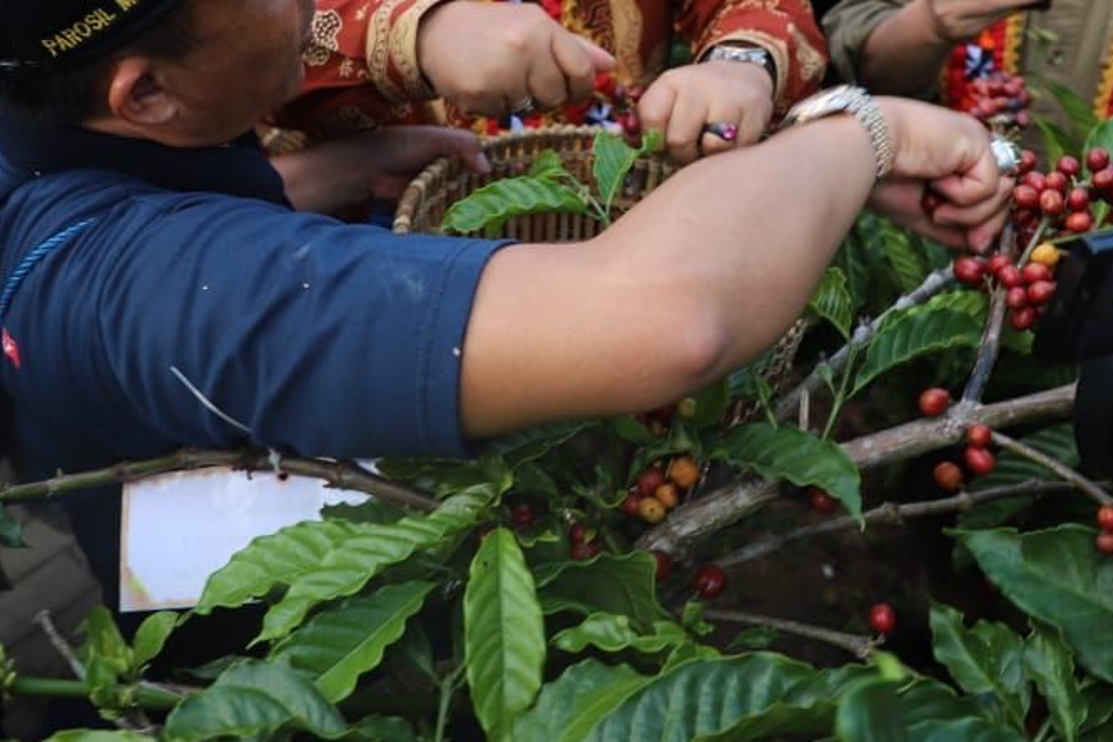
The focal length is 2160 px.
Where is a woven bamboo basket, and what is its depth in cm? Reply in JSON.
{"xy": [550, 226], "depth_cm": 149.3}
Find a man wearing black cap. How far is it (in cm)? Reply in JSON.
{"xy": [177, 201], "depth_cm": 109.9}
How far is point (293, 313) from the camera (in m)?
1.011
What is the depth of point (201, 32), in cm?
111.5
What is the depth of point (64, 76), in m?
1.097
